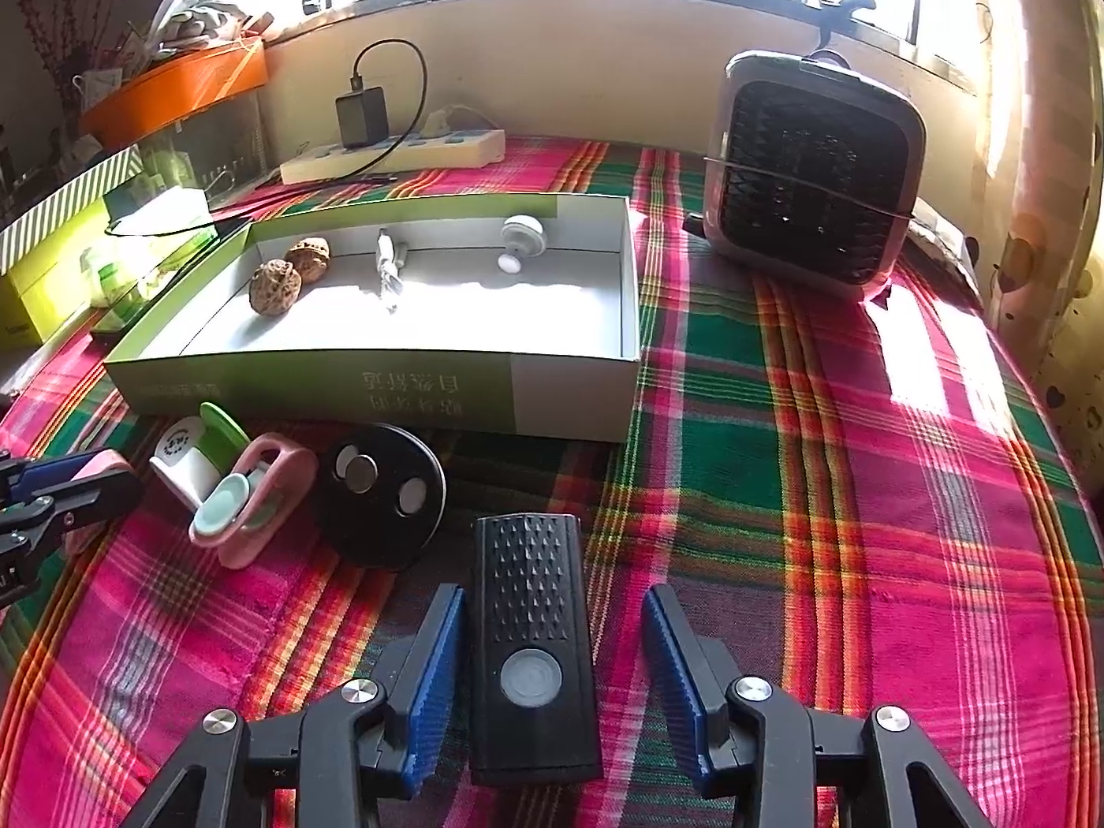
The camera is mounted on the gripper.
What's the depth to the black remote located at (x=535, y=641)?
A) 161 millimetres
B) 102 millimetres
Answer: B
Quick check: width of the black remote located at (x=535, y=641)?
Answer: 28 millimetres
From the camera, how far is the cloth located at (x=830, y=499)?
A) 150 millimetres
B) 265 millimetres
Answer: A
